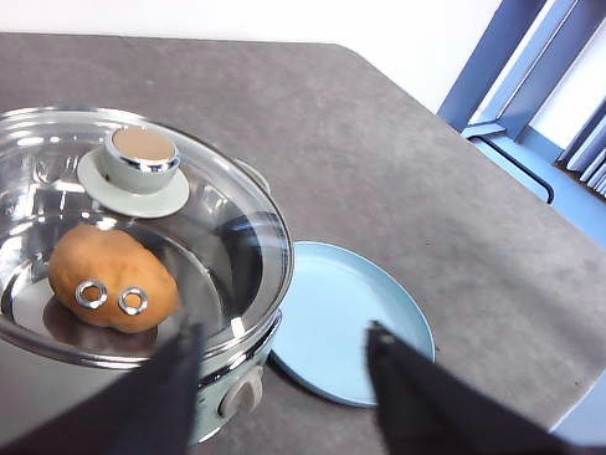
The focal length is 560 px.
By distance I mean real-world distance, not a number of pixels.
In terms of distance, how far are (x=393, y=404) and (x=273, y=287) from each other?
27.5 centimetres

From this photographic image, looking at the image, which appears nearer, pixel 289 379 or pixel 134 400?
pixel 134 400

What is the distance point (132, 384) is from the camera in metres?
0.097

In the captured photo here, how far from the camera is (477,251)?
0.788m

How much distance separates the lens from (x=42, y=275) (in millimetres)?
426

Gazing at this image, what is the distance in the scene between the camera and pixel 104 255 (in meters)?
0.386

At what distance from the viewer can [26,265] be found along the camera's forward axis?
1.388 ft

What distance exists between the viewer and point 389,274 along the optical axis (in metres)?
0.676

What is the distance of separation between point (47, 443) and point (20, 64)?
742 millimetres

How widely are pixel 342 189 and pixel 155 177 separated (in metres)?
0.462

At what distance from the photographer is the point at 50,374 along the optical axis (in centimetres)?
28.5

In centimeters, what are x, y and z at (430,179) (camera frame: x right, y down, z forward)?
(20.1, -7.6, 89.6)

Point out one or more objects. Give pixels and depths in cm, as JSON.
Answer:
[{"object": "potato", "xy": [113, 280], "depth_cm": 37.6}]

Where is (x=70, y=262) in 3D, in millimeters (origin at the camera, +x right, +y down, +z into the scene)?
(-159, 24, 382)

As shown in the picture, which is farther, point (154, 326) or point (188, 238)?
point (188, 238)

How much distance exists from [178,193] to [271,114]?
52.4 centimetres

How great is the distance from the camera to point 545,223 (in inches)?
36.81
